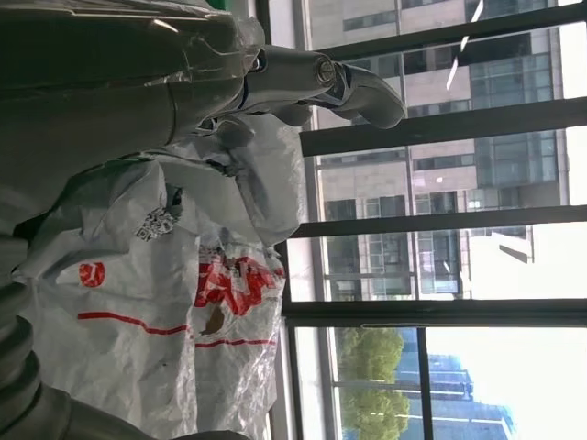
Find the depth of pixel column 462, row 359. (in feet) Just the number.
9.2
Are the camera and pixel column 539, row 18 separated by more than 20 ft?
No.
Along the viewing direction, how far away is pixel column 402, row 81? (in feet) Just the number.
9.2
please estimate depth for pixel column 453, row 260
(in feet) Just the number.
9.1
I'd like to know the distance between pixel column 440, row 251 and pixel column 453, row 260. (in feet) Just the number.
0.3
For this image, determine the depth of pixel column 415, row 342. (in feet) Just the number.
9.6
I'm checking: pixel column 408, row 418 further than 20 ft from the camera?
No.
